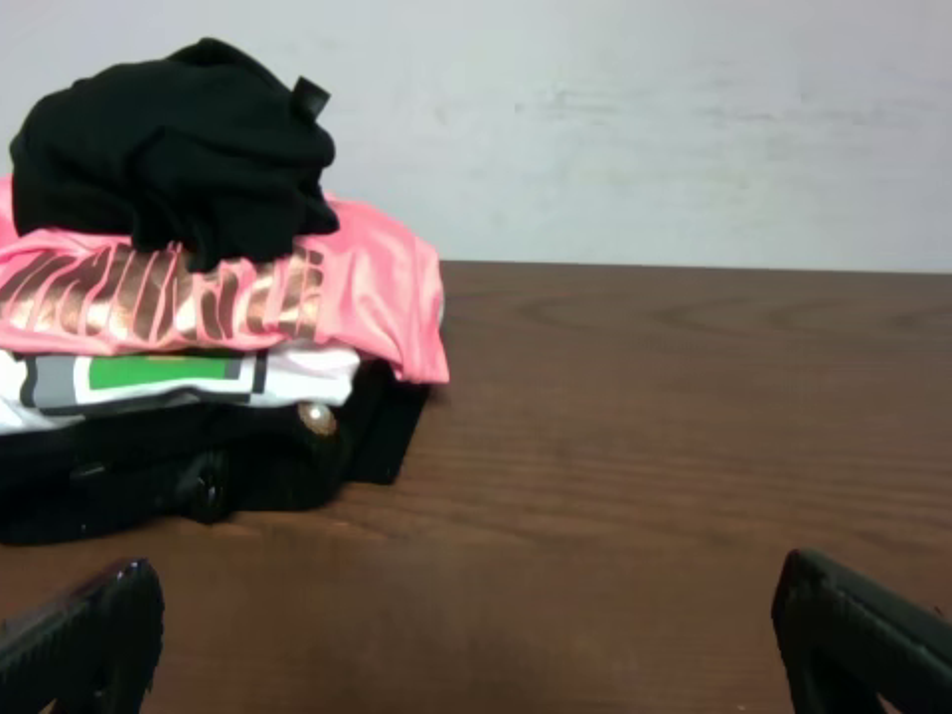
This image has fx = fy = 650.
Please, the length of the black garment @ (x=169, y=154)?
About 159 mm.

